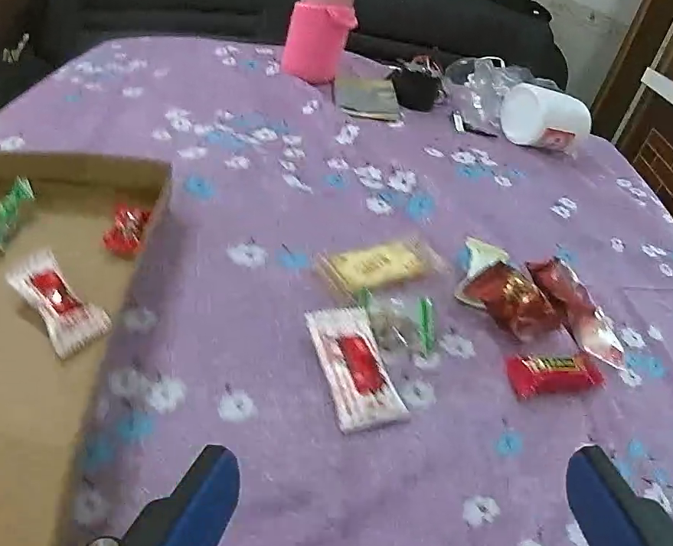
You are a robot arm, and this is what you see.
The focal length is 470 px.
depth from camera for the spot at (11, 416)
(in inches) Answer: 7.8
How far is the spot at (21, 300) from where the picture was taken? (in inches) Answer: 10.0
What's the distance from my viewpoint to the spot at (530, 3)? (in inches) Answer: 55.8
